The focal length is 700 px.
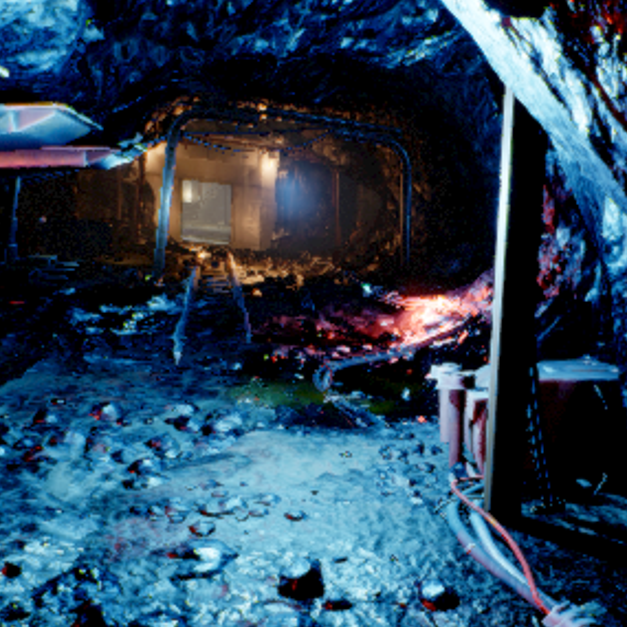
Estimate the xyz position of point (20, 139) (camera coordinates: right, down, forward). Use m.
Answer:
(-2.22, -1.29, 6.22)

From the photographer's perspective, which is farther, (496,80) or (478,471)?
(496,80)

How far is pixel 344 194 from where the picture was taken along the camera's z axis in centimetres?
2714

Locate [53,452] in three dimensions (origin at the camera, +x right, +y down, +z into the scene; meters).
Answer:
(-1.65, 0.93, 4.78)

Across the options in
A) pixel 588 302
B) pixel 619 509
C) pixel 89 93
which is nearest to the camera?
pixel 619 509

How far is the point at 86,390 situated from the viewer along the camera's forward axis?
21.5 feet

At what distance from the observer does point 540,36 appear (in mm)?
1921

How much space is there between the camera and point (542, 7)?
1.80 m

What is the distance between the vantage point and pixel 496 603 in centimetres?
304

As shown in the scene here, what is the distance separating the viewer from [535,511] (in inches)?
162

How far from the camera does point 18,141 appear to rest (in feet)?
21.0

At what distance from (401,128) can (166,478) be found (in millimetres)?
12640

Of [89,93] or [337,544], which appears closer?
[337,544]

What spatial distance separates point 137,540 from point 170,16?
17.8ft

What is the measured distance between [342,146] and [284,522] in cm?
1906

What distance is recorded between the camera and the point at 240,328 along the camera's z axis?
10.6m

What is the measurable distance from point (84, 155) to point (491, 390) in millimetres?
6107

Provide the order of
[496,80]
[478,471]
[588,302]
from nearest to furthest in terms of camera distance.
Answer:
1. [478,471]
2. [588,302]
3. [496,80]

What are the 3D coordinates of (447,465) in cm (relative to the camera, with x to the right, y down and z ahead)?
(98, 112, 495)

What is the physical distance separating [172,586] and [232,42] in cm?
588

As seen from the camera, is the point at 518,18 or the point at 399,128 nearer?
the point at 518,18

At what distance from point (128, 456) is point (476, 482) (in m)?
2.36

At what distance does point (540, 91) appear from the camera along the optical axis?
251 centimetres
